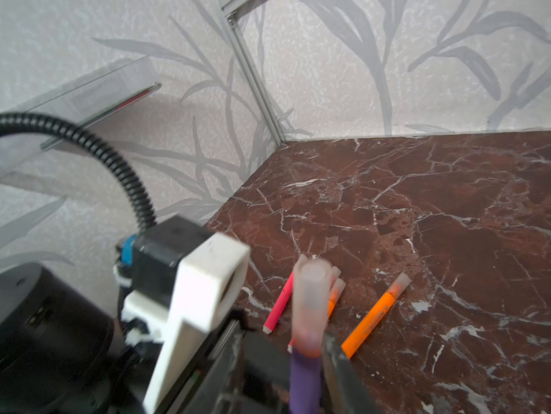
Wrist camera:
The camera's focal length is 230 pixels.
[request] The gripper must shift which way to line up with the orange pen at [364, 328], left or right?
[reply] right
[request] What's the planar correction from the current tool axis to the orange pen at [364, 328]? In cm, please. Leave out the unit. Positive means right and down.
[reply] [11.0, 16.8]
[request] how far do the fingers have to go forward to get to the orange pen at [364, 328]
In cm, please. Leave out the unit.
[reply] 13.4
